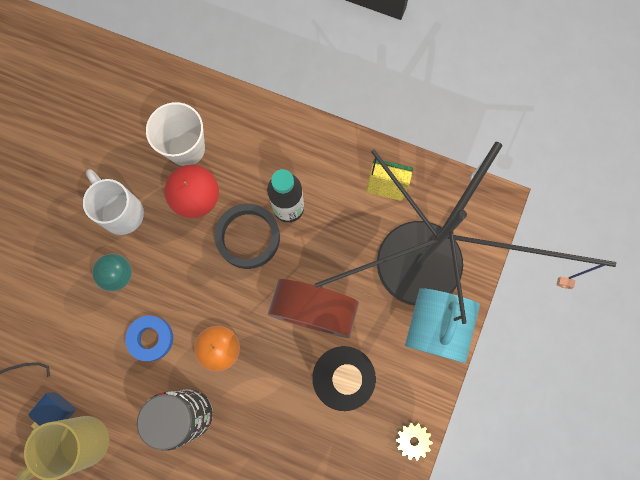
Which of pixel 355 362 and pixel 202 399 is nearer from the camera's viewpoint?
pixel 355 362

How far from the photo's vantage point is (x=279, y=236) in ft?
3.140

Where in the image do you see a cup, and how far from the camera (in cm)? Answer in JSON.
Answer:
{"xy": [177, 133], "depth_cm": 99.7}

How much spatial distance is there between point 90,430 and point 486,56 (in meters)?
1.672

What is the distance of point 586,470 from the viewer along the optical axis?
1.742 meters

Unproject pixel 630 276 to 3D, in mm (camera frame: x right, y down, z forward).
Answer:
(928, 109, 1855)

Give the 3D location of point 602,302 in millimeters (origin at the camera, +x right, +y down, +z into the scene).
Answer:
(837, 185, 1839)

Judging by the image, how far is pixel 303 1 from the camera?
6.743 feet

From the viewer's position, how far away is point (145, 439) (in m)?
0.761

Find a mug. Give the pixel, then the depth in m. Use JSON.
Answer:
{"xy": [61, 448], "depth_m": 0.901}

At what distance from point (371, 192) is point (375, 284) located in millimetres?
143

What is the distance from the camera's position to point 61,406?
0.878m

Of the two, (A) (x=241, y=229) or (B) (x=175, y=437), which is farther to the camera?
(A) (x=241, y=229)

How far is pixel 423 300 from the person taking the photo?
78.0cm

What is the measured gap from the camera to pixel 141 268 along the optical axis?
3.146 feet

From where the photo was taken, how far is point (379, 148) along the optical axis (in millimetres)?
996

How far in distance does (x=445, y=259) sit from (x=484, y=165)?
19.4cm

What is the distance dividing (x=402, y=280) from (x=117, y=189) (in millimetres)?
457
